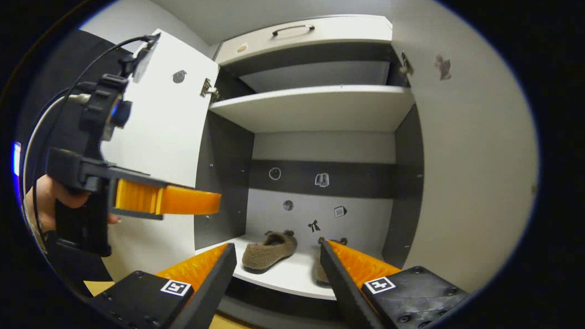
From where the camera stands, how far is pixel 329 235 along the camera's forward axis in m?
0.495

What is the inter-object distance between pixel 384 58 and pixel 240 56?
0.383 metres

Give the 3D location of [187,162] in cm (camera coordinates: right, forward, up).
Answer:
(-23.6, 34.6, 0.5)

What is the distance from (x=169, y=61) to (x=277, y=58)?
0.277 m

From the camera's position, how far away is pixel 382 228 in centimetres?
44.9

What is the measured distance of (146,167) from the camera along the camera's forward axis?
24.7 centimetres

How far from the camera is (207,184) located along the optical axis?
0.417 meters

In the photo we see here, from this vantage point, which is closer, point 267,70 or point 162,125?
point 162,125

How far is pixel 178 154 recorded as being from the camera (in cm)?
32.1

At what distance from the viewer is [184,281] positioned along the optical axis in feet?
0.219

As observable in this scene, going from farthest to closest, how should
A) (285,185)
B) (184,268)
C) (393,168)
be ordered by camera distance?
(285,185) > (393,168) > (184,268)

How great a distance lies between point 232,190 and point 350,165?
0.376 m

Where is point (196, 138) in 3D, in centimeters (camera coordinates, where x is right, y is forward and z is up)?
(-22.7, 36.9, 7.3)

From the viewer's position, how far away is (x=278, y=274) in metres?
0.323

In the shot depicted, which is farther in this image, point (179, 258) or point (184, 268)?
point (179, 258)

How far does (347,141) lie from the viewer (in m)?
0.534

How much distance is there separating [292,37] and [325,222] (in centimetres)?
60.2

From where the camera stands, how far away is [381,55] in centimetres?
32.2

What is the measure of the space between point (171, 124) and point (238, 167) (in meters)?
0.291

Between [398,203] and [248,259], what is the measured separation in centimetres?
39.6

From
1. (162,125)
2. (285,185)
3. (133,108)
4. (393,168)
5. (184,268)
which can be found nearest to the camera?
(184,268)

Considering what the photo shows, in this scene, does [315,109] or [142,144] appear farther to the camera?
[315,109]

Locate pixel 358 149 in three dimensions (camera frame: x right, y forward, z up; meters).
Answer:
(0.207, 0.518, 0.052)
